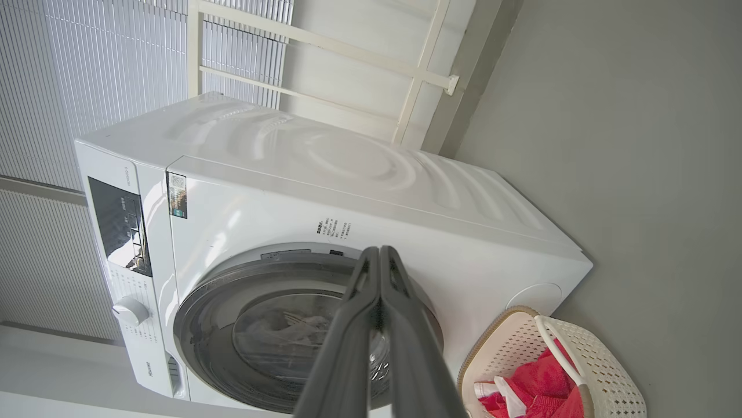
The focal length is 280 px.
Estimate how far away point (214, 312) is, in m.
0.479
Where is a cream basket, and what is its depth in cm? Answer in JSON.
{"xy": [522, 332], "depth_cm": 54.9}
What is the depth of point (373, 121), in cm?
140.6
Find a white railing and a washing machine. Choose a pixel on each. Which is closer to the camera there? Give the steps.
White railing: pixel (194, 82), depth ~ 117.2 cm
Washing machine: pixel (246, 196), depth ~ 40.9 cm
Compare the depths: 40.9 < 117.2
Closer: washing machine
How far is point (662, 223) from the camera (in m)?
0.437
